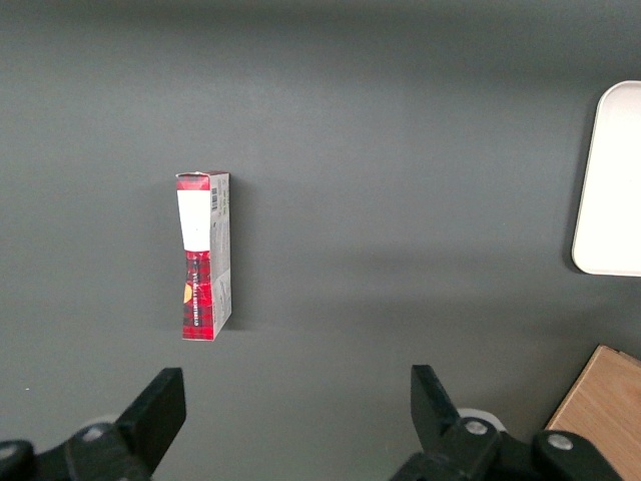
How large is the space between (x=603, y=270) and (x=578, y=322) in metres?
0.084

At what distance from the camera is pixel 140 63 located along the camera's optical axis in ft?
1.619

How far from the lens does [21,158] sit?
51.7 centimetres

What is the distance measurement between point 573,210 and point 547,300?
13.2cm

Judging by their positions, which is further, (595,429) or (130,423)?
(595,429)

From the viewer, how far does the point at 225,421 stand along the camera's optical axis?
59.7 centimetres

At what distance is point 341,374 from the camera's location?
0.582 m

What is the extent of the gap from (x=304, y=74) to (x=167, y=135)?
197 millimetres

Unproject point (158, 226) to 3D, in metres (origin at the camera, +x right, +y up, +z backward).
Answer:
(-0.228, 0.026, -0.536)

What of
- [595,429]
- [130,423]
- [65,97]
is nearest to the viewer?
[130,423]

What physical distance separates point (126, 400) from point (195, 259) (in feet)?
1.055

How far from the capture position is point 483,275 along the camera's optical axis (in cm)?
55.4

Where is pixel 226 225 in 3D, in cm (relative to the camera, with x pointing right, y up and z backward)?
(-12.8, 2.6, -51.6)

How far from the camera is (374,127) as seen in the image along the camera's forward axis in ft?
1.681

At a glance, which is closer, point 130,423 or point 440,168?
point 130,423

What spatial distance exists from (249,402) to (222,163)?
356 millimetres

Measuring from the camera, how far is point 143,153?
1.690 feet

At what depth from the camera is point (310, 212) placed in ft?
1.759

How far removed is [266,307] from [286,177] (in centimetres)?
18.7

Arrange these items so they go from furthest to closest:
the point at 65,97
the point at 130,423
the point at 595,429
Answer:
the point at 595,429
the point at 65,97
the point at 130,423

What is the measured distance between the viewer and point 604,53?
1.627ft

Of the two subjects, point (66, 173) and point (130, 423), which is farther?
point (66, 173)

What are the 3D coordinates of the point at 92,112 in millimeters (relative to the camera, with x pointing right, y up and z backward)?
(-302, 174, -505)
